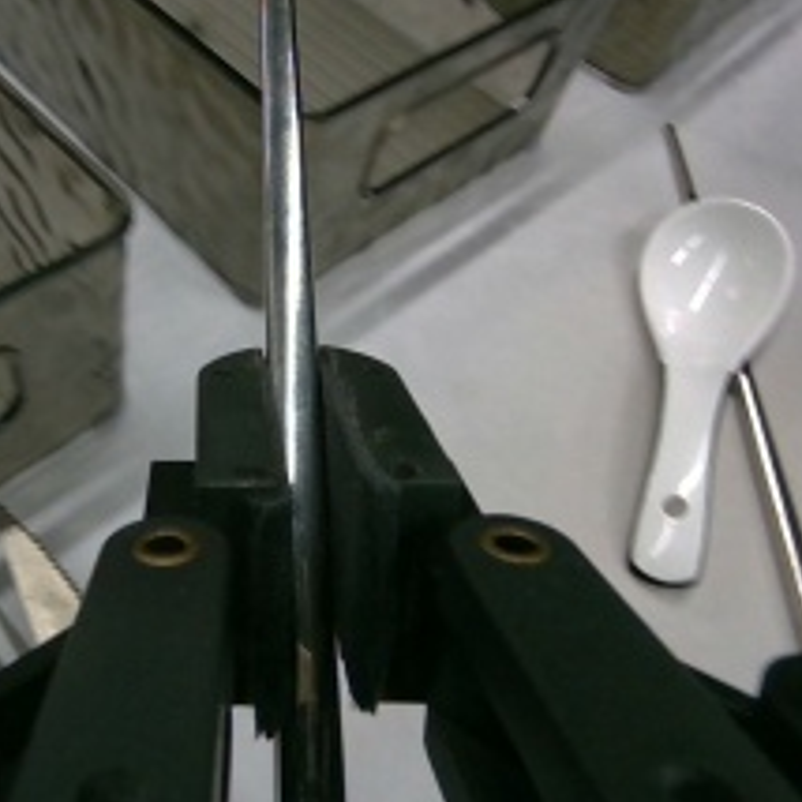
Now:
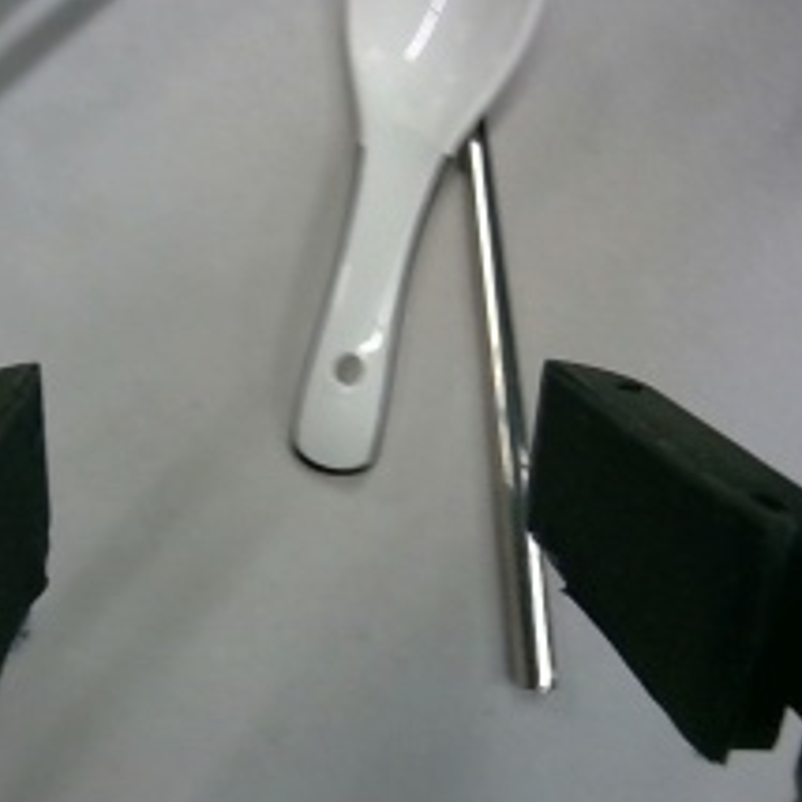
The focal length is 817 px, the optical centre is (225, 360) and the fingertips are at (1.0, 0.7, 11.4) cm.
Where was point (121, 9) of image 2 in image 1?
[481, 264]
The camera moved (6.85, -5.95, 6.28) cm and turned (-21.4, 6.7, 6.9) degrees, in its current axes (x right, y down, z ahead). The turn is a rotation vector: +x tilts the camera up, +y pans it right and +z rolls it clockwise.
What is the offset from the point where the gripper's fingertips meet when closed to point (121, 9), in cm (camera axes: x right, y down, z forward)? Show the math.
In image 1: (481, 264)
Lens distortion: small
Corrected for the turn = (481, 264) rotated by (21.4, -6.7, -6.9) degrees = (370, -96)
Parallax in x = 370 - 121 = 249 px
Pixels from centre = 370 - 225 = 145 px
Depth = (focal length * move right - pixels from centre * move ahead) / parallax = (817 * 6.85 - 145 * 6.28) / 249 = (5596.45 - 910.6) / 249 = 4685.85 / 249 = 18.8 cm
Right of the camera = (x - centre x) * depth / focal length = (121 - 225) * 18.8 / 817 = -2.4 cm
Down from the camera = (y - centre y) * depth / focal length = (9 - 360) * 18.8 / 817 = -8.1 cm
Offset = (right, down, depth) - fingertips = (-2.4, -8.1, 18.8) - (1.0, 0.7, 11.4) = (-3.4, -8.8, 7.4) cm
Between the fingers? no
